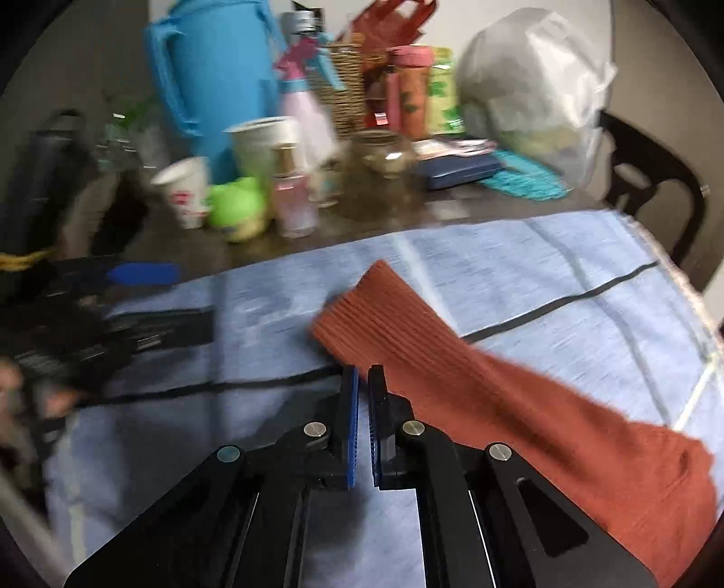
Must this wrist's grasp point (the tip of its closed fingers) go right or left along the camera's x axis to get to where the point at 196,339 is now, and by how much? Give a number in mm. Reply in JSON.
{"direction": "left", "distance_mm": 79}

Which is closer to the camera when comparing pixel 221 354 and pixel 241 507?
pixel 241 507

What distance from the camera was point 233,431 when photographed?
0.430ft

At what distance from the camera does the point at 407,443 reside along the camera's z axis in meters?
0.074

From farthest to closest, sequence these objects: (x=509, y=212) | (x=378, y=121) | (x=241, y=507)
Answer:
1. (x=378, y=121)
2. (x=509, y=212)
3. (x=241, y=507)

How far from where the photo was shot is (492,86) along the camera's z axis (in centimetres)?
37.1

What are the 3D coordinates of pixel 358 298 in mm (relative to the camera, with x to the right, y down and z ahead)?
(-1, -4, 153)

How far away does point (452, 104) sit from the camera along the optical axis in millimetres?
436

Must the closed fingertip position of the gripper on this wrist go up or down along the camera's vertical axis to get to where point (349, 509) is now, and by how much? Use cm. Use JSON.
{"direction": "down", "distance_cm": 6.1}

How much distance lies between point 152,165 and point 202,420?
42.9cm

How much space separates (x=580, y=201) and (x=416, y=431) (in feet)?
1.556

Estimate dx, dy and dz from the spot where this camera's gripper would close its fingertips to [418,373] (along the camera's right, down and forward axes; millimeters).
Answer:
(28, -2, 5)

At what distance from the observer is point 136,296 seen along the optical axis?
205 millimetres

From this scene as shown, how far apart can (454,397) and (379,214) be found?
203 millimetres

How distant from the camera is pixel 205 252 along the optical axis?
26.1cm

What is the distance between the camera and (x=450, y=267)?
0.672ft

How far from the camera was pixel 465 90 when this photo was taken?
1.383 feet

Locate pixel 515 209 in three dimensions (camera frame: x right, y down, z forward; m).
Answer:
(0.196, -0.119, 0.297)

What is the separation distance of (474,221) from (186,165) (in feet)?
1.132

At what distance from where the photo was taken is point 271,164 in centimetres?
23.3

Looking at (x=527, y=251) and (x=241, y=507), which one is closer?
(x=241, y=507)

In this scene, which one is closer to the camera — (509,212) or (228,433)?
(228,433)

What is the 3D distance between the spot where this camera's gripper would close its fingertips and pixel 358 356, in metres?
0.018

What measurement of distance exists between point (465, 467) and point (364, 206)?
253mm

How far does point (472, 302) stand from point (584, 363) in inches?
3.83

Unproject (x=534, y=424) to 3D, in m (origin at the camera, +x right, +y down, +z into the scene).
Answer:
(0.085, 0.058, 0.107)

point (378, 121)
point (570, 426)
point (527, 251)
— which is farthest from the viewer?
point (378, 121)
